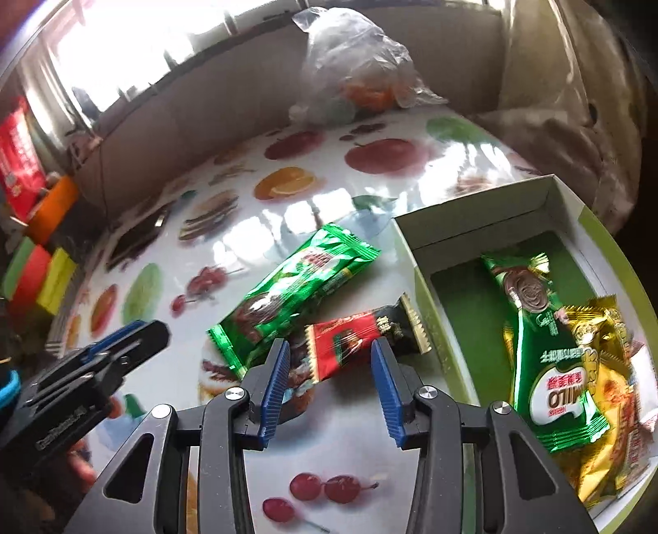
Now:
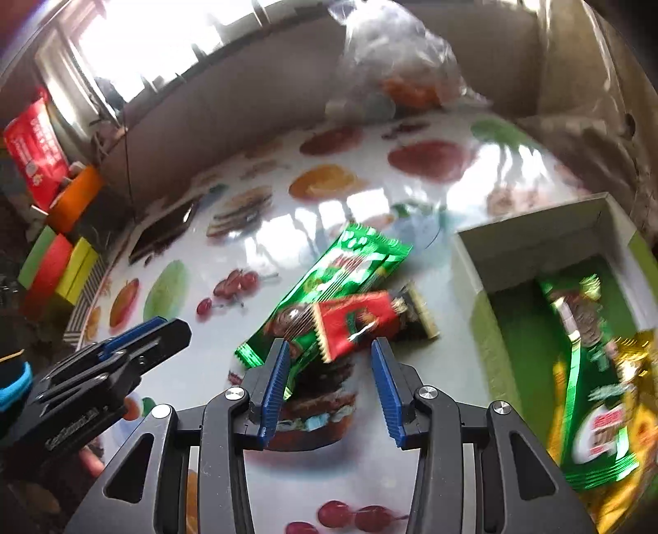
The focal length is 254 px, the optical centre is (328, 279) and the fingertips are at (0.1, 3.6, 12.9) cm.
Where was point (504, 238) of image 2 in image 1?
[445, 220]
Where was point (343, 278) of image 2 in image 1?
[309, 274]
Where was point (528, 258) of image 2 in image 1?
[473, 238]
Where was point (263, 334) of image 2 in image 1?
[233, 319]
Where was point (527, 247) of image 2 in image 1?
[471, 228]
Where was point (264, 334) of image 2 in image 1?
[233, 319]
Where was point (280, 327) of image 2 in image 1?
[247, 313]
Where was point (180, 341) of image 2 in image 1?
[160, 342]
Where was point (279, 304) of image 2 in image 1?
[247, 295]
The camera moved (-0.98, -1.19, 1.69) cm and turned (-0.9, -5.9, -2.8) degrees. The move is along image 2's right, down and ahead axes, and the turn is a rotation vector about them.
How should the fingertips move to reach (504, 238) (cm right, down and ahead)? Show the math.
Same point in image 1: (445, 220)
Lens distortion: too large to triangulate
Depth ≈ 12.2 cm
Right of the camera ≈ 10.4 cm
Down from the camera ≈ -2.5 cm
Offset = (right, down, depth) − fingertips = (10.4, -2.5, 12.2) − (0.1, 3.6, 12.9) = (10.3, -6.1, -0.7) cm
Would closing now pinch that exact spot? no
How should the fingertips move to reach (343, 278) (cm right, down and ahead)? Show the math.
Same point in image 1: (309, 274)
Lens distortion: small
Without the rotation = (309, 274) rotated by (0.9, 5.9, 2.8) degrees = (336, 270)
Shift in y = 270 − 278 = -8 px, too small to triangulate
Depth ≈ 15.9 cm
Right of the camera = (x − centre x) × depth ÷ focal length = (343 − 328) × 15.9 ÷ 254 = 0.9 cm
Down from the camera = (y − centre y) × depth ÷ focal length = (278 − 279) × 15.9 ÷ 254 = -0.1 cm
Offset = (right, down, depth) − fingertips = (0.9, -0.1, 15.9) − (0.1, 3.6, 12.9) = (0.8, -3.7, 3.0) cm
Would closing now pinch that exact spot? no
